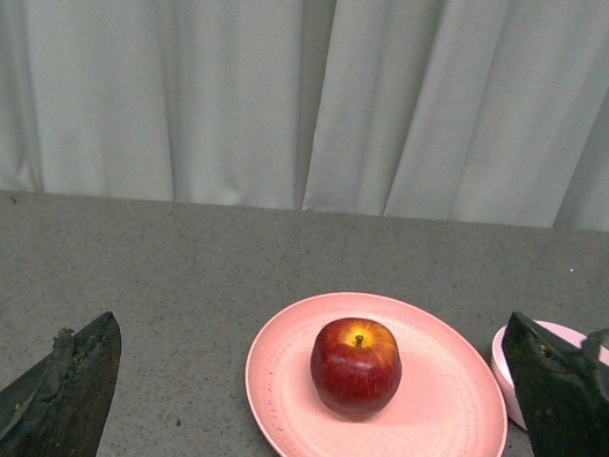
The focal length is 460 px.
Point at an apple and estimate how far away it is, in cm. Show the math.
Location: (355, 362)
Edges: (356, 317), (356, 417)
Apparent size = 417 - 317 = 100 px
Physical size ≈ 8.2 cm
Distance = focal length × physical size / apparent size = 460 × 8.2 / 100 = 37.7 cm
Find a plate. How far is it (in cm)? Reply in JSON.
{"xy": [433, 444], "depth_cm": 38.2}
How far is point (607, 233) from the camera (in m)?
0.720
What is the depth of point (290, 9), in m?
0.561
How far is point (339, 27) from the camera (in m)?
0.555
